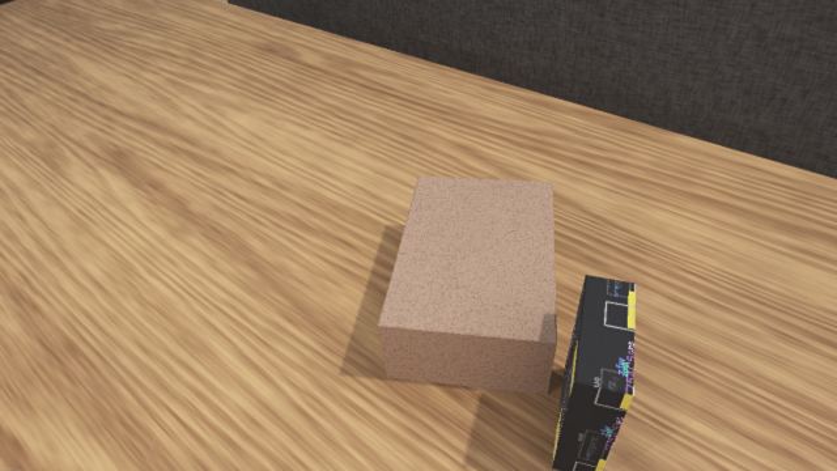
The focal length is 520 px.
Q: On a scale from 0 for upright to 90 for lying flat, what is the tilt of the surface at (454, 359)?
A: roughly 0°
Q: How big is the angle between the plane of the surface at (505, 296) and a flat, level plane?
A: roughly 0°
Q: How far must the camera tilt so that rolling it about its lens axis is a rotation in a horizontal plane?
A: roughly 47°
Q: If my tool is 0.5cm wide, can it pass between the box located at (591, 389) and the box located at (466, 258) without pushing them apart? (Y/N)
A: Y
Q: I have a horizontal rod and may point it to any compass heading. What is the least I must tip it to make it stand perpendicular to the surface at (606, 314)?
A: roughly 90°
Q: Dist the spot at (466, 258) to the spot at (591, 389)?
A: roughly 12.0cm
